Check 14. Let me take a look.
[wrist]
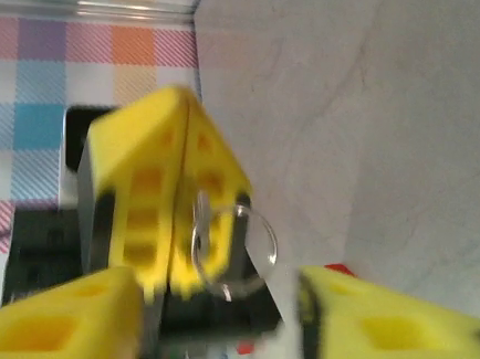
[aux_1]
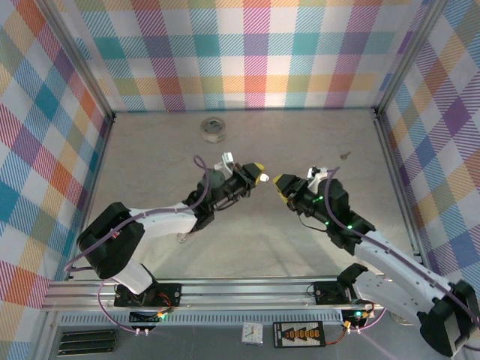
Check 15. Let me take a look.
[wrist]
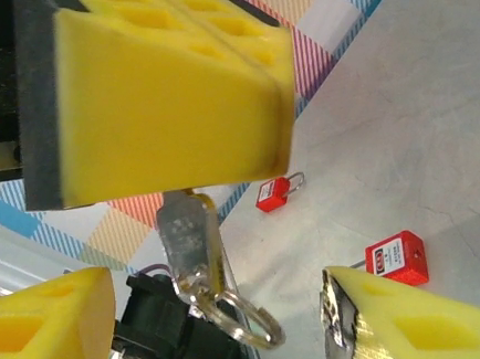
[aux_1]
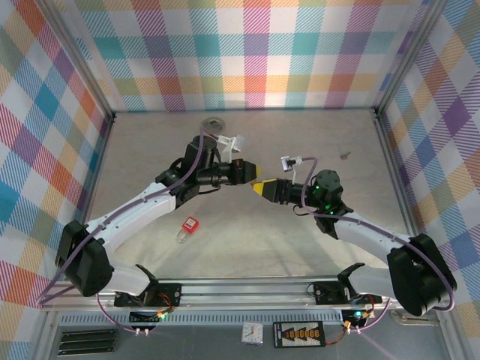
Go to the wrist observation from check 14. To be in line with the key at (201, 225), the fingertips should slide 4 mm left.
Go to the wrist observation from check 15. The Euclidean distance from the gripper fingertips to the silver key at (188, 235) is 14 mm.
